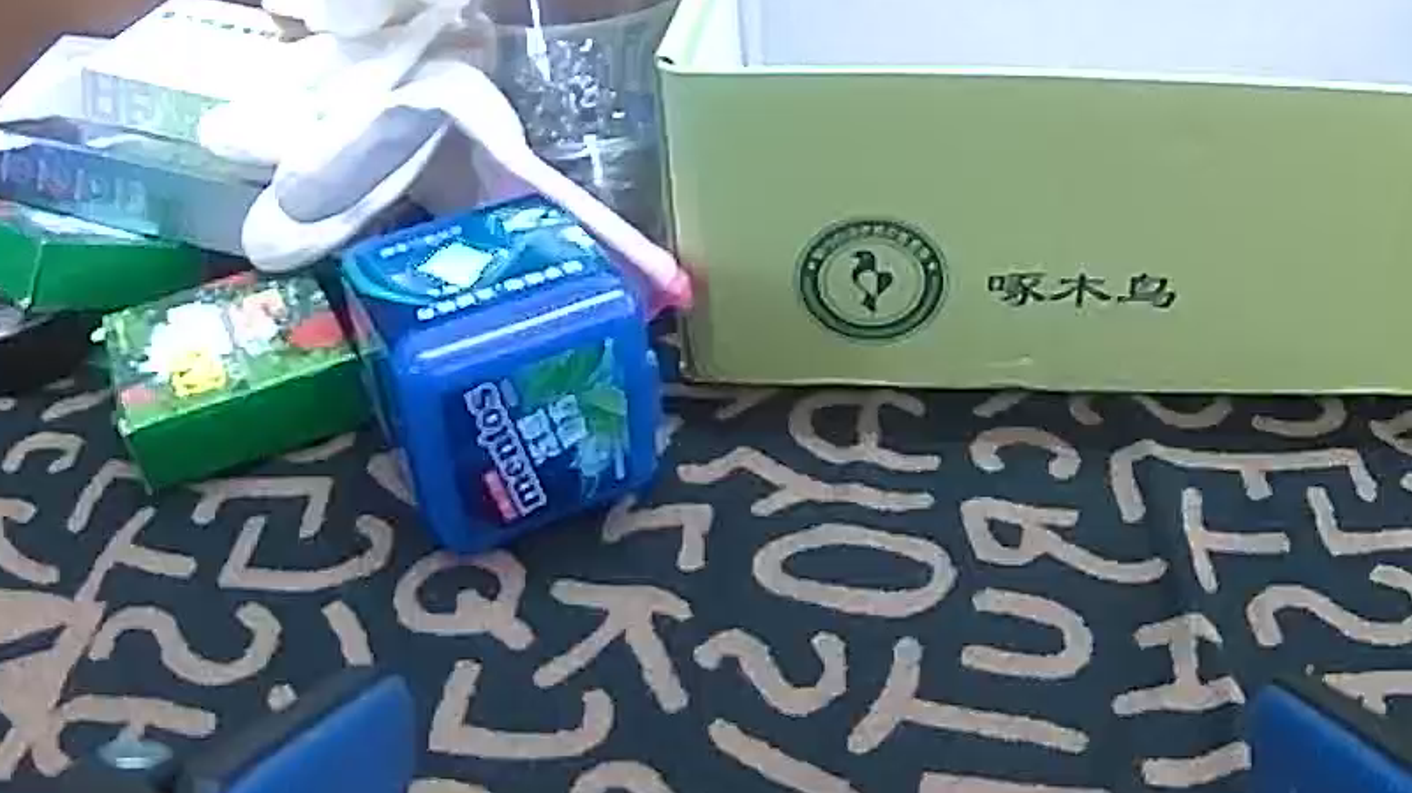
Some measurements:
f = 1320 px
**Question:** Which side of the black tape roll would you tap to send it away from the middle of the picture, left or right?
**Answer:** right

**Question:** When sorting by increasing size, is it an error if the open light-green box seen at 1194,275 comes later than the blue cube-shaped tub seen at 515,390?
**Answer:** no

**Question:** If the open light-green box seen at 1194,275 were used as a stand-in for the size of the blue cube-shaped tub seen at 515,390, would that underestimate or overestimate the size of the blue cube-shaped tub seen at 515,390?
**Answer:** overestimate

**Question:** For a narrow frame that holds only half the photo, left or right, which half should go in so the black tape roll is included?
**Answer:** left

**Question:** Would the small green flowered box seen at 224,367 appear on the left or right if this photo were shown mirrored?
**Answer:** right

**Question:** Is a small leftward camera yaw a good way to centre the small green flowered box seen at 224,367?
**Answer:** yes

